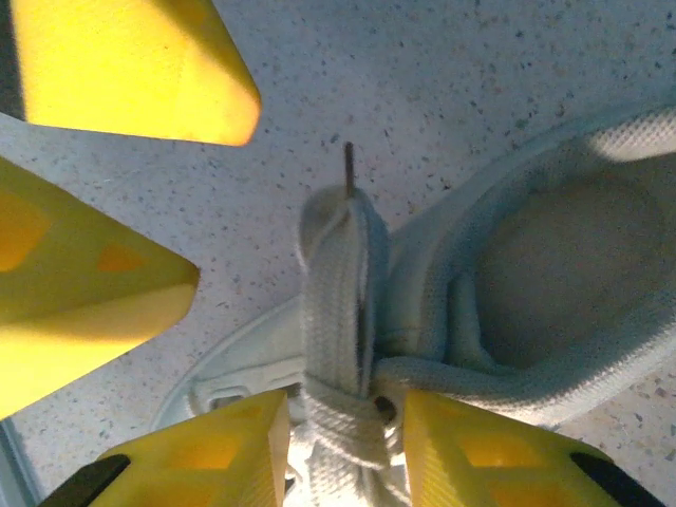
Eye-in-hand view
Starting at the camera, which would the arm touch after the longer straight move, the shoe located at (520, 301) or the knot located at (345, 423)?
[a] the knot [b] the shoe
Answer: b
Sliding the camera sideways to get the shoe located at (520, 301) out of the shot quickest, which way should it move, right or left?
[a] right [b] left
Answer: b
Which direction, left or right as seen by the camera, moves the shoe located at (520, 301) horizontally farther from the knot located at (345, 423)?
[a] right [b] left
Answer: a
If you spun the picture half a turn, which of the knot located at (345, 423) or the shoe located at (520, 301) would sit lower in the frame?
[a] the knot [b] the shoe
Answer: b
